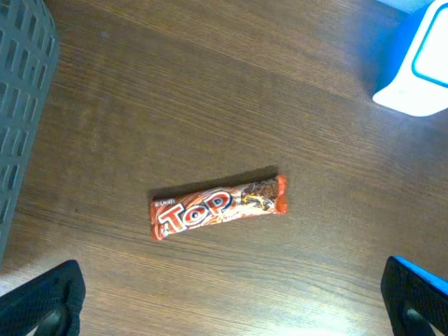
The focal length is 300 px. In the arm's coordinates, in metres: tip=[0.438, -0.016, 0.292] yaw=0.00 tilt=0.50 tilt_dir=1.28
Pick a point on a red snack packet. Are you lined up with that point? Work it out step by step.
Red snack packet: pixel (212, 206)
Where the gripper would land: (199, 201)
Offset right in the picture ≈ 0.016 m
Offset up in the picture ≈ -0.007 m
Picture right, in the arm's axes = (cos(yaw), sin(yaw)) = (cos(0.00), sin(0.00)) = (1.000, 0.000)
Picture up, in the arm's axes = (-sin(yaw), cos(yaw)) = (0.000, 1.000)
Move = offset right · picture right + offset up · picture up = 0.016 · (1.000, 0.000) + (-0.007) · (0.000, 1.000) = (0.016, -0.007) m
Target = tip + move = (0.438, -0.016) + (0.016, -0.007) = (0.454, -0.023) m
Length of the move = √(0.016² + (-0.007)²) = 0.017 m
Lined up (within 0.02 m)? 0.017 < 0.02, so yes
